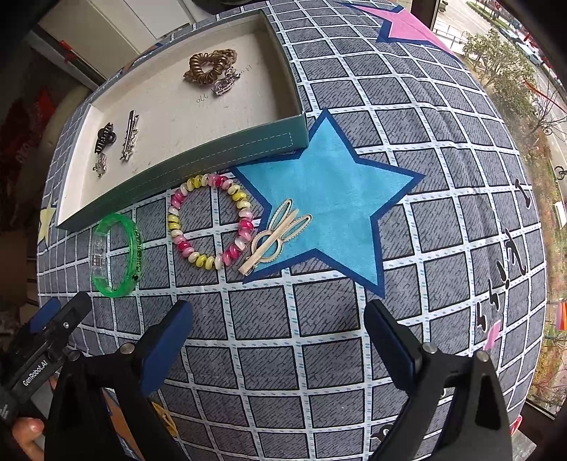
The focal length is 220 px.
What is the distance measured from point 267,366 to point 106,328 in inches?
6.75

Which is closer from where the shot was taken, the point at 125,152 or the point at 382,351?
the point at 382,351

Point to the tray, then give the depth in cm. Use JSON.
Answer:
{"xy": [213, 152], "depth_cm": 12.5}

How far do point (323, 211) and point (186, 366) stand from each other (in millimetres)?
151

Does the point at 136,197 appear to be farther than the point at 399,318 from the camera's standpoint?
Yes

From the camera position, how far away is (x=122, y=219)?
15.2cm

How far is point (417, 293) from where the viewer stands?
0.114 meters

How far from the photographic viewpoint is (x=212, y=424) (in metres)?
0.127

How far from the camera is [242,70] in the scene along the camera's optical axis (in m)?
0.160

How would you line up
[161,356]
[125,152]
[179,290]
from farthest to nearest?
[125,152] > [179,290] > [161,356]

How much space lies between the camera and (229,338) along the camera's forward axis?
0.134 metres

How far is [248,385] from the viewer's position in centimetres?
12.7

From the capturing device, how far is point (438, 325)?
0.107 meters

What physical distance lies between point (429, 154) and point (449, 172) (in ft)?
0.067

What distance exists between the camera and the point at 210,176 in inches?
5.75

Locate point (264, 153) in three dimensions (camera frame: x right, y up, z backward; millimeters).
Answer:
(-9, 59, -137)

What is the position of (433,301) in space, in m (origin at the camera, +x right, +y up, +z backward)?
(0.100, -0.039, -0.111)

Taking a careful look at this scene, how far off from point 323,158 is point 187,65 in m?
0.214
